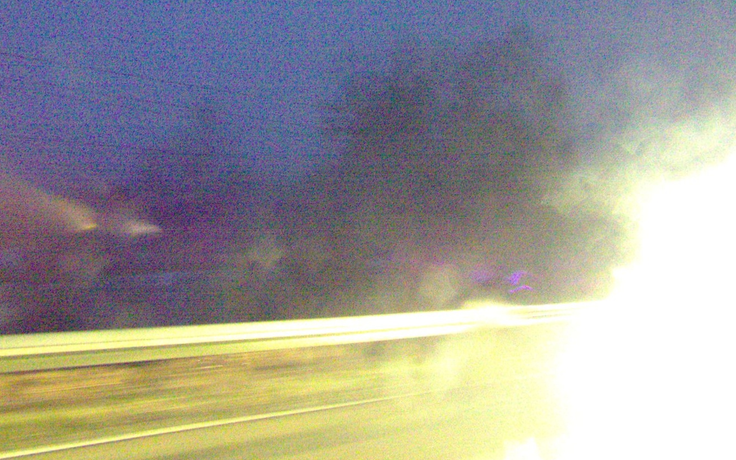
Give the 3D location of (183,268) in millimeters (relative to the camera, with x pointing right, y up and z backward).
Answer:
(-8701, -1727, -25579)

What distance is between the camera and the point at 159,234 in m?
26.3

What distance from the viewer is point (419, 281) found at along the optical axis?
3036 centimetres

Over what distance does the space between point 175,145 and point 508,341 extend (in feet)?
66.4

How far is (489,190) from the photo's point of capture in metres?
37.3

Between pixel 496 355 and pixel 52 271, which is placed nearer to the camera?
pixel 496 355

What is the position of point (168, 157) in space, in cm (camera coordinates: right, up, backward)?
(-923, 320, -2510)

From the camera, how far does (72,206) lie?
22.0 m

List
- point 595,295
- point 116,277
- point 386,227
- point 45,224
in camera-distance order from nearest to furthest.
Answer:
point 595,295 < point 45,224 < point 116,277 < point 386,227

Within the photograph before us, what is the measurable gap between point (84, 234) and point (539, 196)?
99.6 feet

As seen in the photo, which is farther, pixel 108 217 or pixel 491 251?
pixel 491 251

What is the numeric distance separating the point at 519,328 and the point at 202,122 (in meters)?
20.6

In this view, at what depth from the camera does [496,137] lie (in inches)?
1234

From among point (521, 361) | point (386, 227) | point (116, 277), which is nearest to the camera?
point (521, 361)

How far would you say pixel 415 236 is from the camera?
33.1 meters

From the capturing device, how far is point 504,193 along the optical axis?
3686cm

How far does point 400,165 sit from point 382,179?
20.2ft

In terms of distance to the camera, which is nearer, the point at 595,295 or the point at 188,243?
the point at 595,295

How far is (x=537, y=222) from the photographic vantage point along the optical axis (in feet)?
115

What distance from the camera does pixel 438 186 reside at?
33646mm

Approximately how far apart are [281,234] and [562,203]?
18.1m

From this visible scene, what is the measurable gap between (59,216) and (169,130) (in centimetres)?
602

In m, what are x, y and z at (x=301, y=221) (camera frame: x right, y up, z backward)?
(-3.48, 0.42, -28.63)
